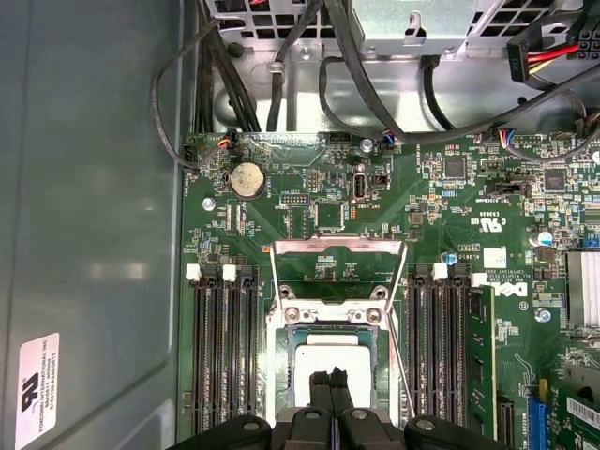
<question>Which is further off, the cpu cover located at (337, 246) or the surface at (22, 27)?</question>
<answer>Farther: the cpu cover located at (337, 246)</answer>
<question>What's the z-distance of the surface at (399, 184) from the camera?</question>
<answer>Roughly 21.9 centimetres from the viewpoint.</answer>
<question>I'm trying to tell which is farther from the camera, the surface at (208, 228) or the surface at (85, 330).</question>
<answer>The surface at (208, 228) is the more distant one.</answer>
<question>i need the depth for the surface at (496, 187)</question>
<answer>About 20.8 centimetres.</answer>
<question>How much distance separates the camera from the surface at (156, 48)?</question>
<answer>The depth is 19.1 centimetres.</answer>
